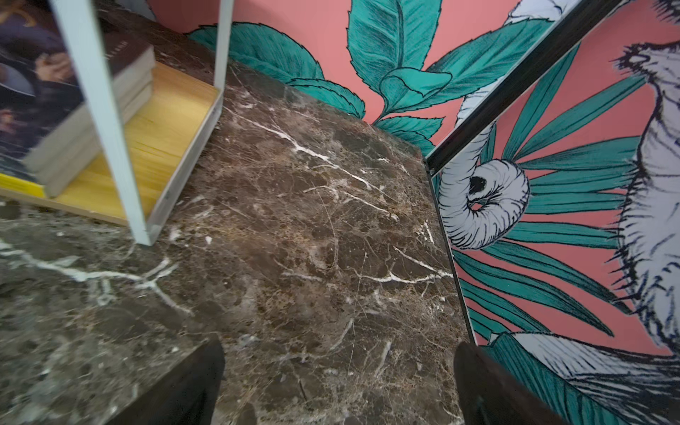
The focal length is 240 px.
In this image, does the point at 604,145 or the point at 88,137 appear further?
the point at 604,145

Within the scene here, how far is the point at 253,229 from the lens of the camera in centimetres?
27.7

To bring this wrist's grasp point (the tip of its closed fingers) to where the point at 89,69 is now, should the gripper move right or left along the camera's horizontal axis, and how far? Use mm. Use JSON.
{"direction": "left", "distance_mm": 105}

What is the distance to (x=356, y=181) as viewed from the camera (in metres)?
0.40

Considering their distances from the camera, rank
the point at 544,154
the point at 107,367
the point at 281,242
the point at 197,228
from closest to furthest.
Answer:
the point at 107,367 < the point at 197,228 < the point at 281,242 < the point at 544,154

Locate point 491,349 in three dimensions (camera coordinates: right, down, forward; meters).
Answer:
(0.248, 0.193, 0.381)

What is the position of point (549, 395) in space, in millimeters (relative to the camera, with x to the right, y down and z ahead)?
(272, 209, 304)

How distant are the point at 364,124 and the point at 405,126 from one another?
0.329ft

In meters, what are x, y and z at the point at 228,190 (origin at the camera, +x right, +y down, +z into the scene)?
(-0.130, -0.034, 0.286)

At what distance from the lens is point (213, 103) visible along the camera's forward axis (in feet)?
0.95

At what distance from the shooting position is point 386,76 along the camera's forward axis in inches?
17.76

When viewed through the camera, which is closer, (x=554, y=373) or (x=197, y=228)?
(x=197, y=228)

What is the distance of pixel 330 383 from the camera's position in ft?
0.77

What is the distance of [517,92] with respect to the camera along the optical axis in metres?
0.44

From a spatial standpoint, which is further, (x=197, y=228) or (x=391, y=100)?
(x=391, y=100)

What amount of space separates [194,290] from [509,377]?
0.24 meters

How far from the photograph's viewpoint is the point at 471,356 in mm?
80

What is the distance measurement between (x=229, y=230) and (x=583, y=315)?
435 millimetres

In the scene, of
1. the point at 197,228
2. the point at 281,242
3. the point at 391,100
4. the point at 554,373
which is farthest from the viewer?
the point at 391,100

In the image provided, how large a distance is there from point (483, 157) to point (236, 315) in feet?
1.67

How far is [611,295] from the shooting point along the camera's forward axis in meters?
0.28

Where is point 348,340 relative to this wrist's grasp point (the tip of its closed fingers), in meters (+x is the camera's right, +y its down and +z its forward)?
(0.014, 0.074, 0.169)

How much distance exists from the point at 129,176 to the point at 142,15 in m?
0.39

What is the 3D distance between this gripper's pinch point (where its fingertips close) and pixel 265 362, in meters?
0.16

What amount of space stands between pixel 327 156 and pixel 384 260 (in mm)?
183

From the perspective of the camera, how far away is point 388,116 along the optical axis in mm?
512

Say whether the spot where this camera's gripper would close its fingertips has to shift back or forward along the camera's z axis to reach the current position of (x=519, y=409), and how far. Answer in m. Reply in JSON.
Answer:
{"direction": "back", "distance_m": 0.034}
